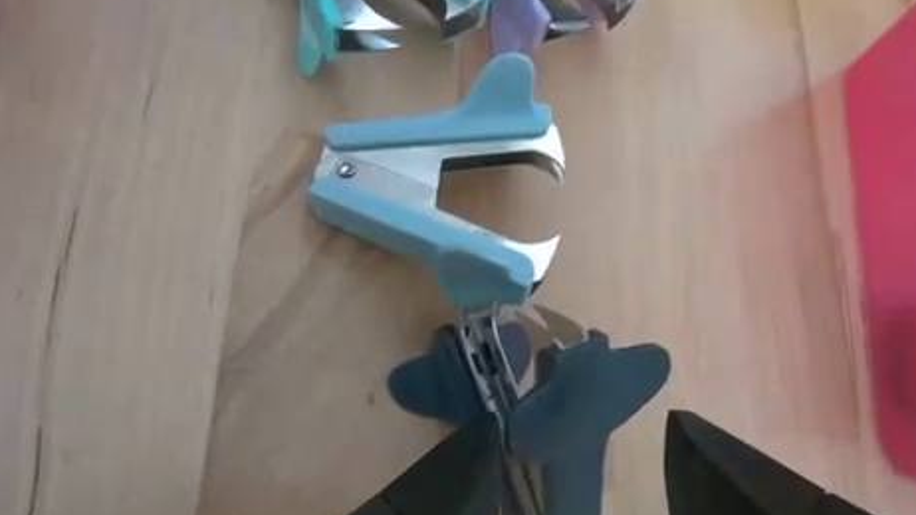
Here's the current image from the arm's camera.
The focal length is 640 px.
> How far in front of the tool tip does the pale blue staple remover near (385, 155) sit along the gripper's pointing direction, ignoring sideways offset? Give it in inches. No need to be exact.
2
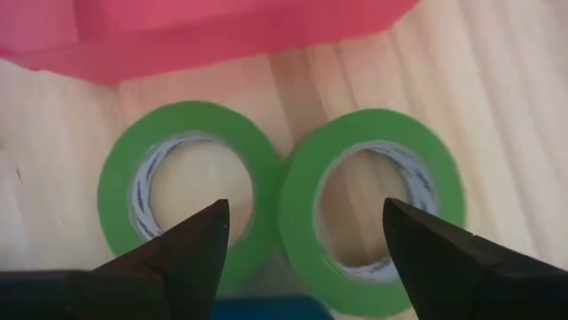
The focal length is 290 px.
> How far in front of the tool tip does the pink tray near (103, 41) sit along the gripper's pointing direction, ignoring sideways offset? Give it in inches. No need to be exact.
3
